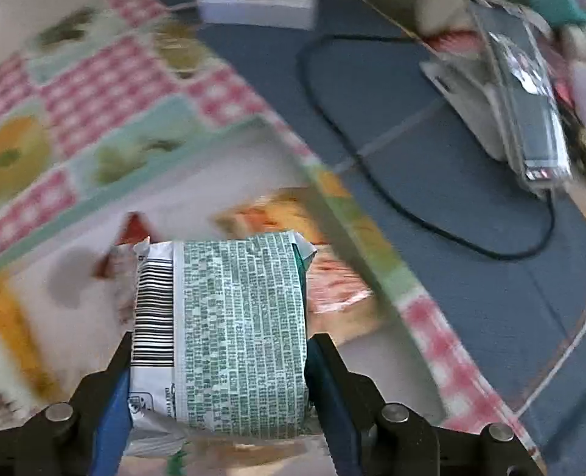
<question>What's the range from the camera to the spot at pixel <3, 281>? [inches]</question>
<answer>8 inches</answer>
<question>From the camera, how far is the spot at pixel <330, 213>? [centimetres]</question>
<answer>23 centimetres</answer>
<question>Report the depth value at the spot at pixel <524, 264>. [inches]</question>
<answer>10 inches</answer>
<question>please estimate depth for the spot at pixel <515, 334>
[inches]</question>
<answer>9 inches</answer>
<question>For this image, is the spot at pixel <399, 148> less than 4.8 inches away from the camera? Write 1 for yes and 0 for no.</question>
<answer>0</answer>
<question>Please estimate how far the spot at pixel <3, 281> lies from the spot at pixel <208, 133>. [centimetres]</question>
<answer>20 centimetres</answer>
